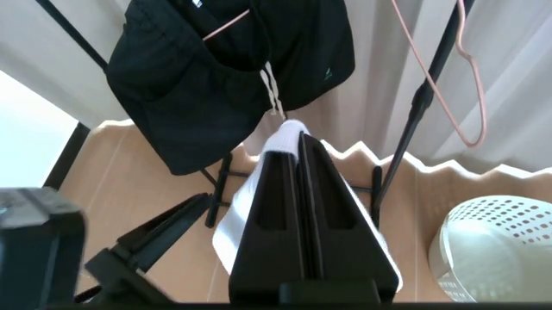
distance camera to the spot at x=85, y=108:
1.6 m
camera range to the spot at x=34, y=162:
1.5 m
d(the spot at x=384, y=118, the spot at x=124, y=218):
1.4 m
depth offset the spot at x=473, y=182 relative to the spot at x=211, y=129:
0.6 m
